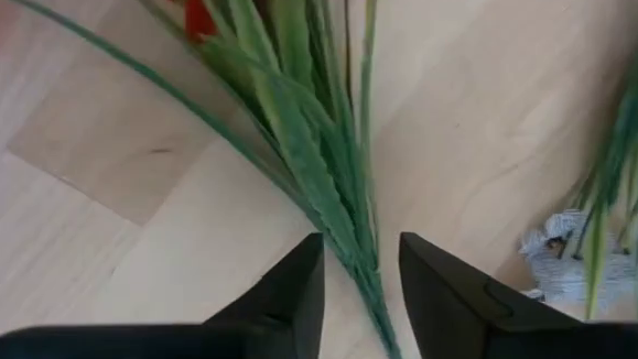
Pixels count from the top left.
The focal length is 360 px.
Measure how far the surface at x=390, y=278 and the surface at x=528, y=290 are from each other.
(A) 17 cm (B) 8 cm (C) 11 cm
B
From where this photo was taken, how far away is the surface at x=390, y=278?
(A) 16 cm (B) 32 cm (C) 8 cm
A
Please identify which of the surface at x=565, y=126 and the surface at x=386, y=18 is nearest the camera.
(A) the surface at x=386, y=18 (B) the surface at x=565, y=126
A
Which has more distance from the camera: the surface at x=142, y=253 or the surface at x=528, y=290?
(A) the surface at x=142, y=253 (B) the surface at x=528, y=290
B
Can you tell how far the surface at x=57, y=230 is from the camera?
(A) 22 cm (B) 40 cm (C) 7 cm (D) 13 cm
D
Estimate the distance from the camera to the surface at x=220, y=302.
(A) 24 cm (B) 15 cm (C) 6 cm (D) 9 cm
B
